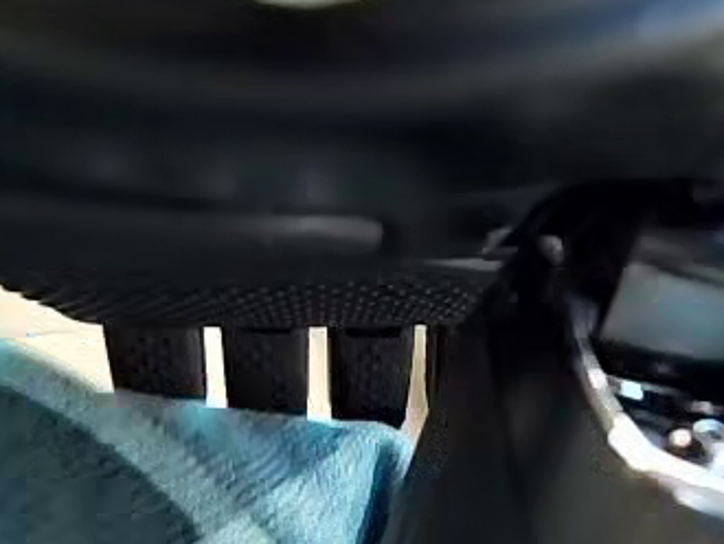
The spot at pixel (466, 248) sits 7.0 cm from the camera.
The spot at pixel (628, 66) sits 5.3 cm from the camera.
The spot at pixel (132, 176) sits 6.0 cm from the camera.
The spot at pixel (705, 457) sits 5.4 cm from the camera.
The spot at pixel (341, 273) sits 7.2 cm from the camera.
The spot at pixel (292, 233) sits 6.6 cm from the camera.
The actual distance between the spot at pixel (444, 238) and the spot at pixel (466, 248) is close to 0.3 cm.
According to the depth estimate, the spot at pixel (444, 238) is 6.8 cm from the camera.
